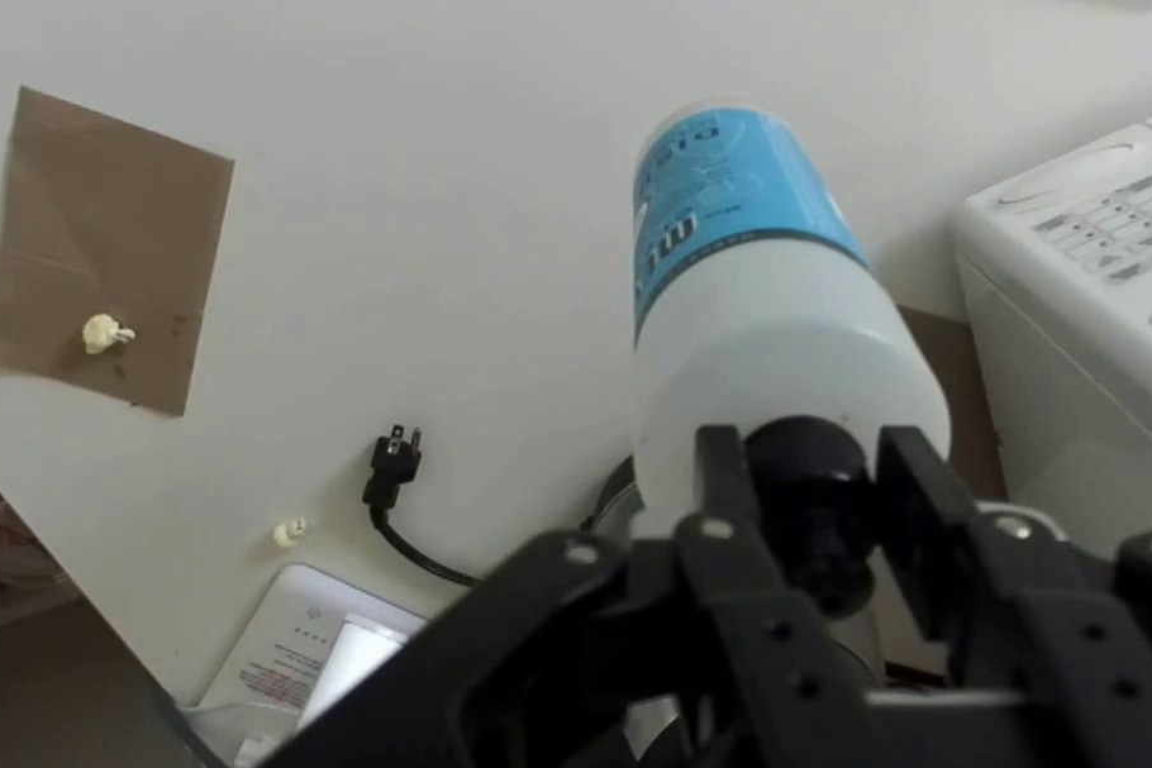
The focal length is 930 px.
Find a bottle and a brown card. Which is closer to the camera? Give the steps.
Bottle: at (772, 335), depth ≈ 17.0 cm
Brown card: at (114, 190), depth ≈ 48.3 cm
Compare the depths: 17.0 < 48.3
Closer to the camera: bottle
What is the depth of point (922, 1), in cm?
45.3
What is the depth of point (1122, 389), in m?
0.329
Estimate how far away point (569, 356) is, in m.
0.533
